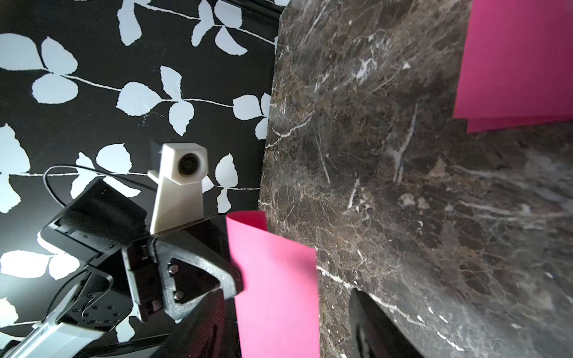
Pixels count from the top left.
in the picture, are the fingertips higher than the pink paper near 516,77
No.
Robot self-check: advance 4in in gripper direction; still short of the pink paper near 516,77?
No
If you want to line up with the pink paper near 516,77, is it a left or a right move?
Compared with the jaws, the pink paper near 516,77 is off to the right.
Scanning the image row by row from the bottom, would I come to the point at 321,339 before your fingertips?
Yes.
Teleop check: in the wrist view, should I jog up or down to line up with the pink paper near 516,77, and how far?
In the gripper frame, the vertical correction needed to align with the pink paper near 516,77 is 3.4in up.
